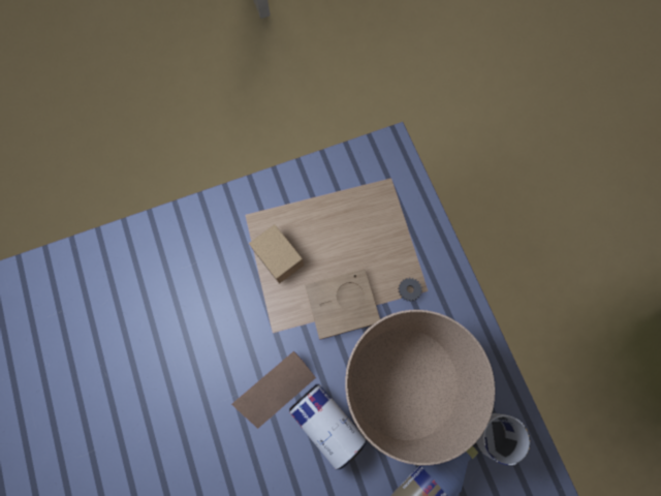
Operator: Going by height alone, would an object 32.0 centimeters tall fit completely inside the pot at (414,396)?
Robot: nope
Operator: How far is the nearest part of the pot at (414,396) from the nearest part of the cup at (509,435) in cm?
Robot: around 2.1 centimeters
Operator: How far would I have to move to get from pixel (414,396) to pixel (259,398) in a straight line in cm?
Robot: around 26.0 centimeters
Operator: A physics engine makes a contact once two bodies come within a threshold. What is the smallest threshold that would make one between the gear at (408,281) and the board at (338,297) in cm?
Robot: around 4.7 centimeters
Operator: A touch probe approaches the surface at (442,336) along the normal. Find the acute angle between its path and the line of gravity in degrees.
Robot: around 84°
